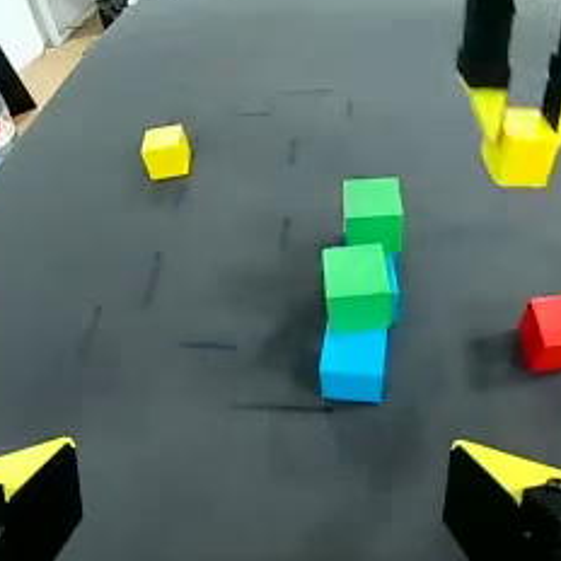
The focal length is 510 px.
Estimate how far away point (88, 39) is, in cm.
270.9
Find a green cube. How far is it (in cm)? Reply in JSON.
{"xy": [359, 288], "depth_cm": 22.4}
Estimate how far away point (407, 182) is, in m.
0.352
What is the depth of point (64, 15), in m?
2.841
